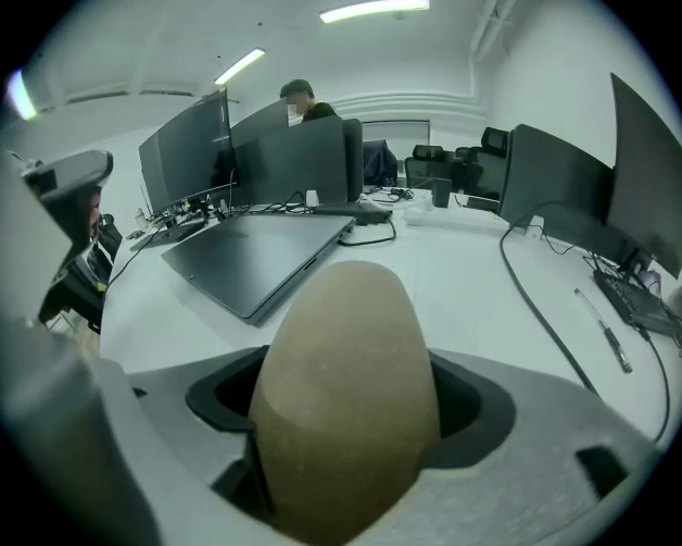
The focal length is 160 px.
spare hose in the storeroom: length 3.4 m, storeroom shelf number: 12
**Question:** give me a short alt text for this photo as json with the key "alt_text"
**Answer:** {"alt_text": "fisheye view of an office desk with a closed laptop, monitors and cables, with a person behind a divider"}

**Question:** what is distance of the point at x=329, y=186 to the camera
**Answer:** ~0.449 m

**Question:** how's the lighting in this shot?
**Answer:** bright overhead strip lights, dark vignetted corners

**Question:** What is the true 3D distance from the screen located at x=300, y=157 to the point at x=417, y=274?
**Answer:** ~0.469 m

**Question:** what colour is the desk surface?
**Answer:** the desk surface is white.

**Question:** Tell me if the screen located at x=300, y=157 is farther away than the point at x=407, y=232.
**Answer:** Yes

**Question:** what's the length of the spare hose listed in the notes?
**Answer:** the spare hose is listed as 3.4 m long.

